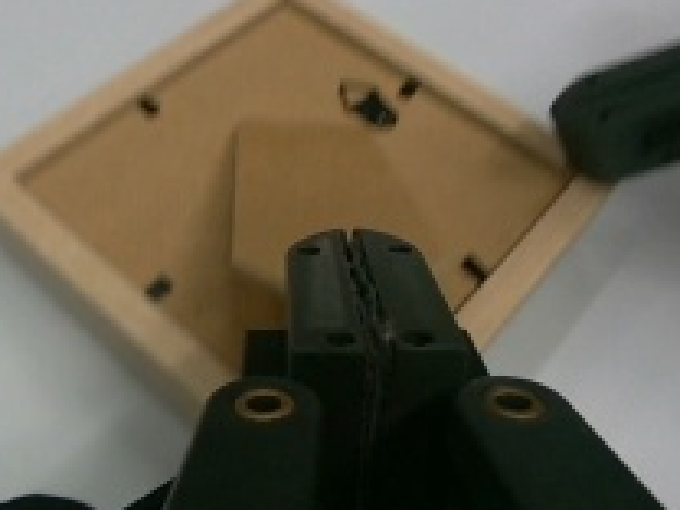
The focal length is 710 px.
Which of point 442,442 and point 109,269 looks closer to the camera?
point 442,442

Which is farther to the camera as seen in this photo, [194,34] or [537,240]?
[194,34]

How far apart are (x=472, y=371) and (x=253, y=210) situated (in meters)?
0.090

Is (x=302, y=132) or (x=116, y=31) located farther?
(x=116, y=31)

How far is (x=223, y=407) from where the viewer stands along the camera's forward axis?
0.073 metres

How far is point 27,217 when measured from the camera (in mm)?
161

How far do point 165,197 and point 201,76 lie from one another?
0.044 metres

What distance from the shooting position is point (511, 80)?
251mm

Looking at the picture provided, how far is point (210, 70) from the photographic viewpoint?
0.651ft

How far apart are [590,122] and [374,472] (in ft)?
0.377

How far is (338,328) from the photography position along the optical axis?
0.087 meters

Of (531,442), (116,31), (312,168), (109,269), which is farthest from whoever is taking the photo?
(116,31)

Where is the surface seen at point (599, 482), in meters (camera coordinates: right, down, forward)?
(0.023, 0.020, 0.064)

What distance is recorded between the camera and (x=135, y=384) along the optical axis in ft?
0.572

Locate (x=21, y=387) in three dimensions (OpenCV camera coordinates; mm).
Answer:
(-80, 33, 170)

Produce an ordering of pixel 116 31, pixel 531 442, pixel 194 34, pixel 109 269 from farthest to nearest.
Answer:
pixel 116 31 > pixel 194 34 > pixel 109 269 > pixel 531 442

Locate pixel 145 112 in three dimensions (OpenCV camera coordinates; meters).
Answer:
(-0.052, -0.038, 0.187)

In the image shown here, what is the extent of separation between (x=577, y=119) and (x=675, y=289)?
0.234 feet

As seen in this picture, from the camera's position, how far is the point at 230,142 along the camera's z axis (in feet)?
0.608

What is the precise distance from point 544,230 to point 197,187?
0.086 metres

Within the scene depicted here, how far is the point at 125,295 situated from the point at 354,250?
6.1 centimetres

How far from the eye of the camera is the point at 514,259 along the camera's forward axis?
0.173 metres

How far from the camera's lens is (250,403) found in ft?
0.246
